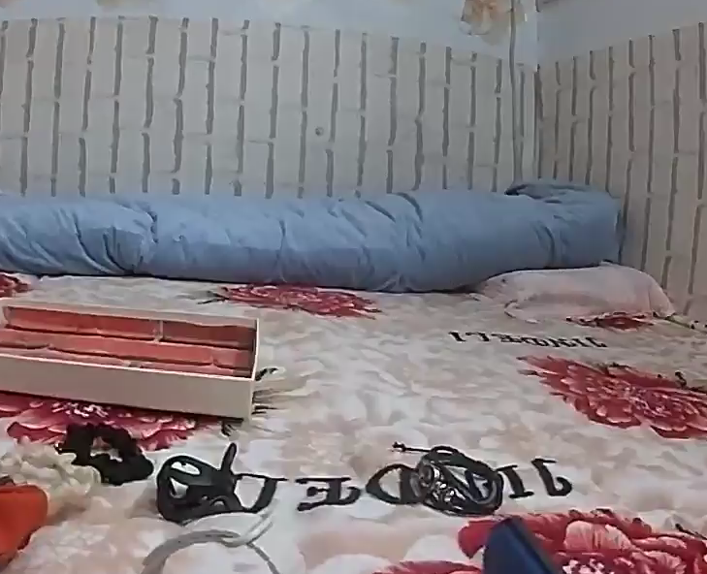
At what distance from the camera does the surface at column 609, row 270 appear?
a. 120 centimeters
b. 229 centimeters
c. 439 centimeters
a. 120 centimeters
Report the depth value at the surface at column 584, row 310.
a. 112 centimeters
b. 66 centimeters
a. 112 centimeters
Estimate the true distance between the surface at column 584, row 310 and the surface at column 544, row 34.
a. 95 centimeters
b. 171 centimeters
a. 95 centimeters
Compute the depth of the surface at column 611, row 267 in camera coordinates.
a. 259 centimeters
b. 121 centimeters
b. 121 centimeters
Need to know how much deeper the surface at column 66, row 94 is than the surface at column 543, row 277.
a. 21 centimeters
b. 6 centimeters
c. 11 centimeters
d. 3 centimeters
a. 21 centimeters
